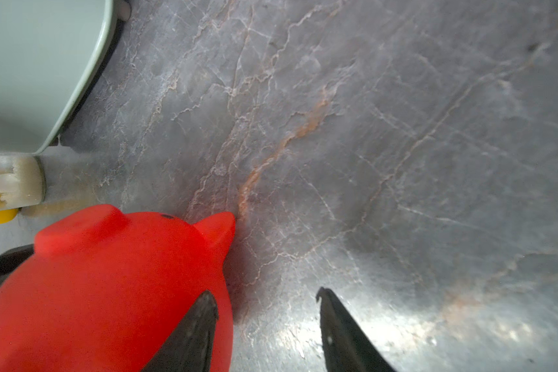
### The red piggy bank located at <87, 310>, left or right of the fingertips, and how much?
7.1 cm to the left

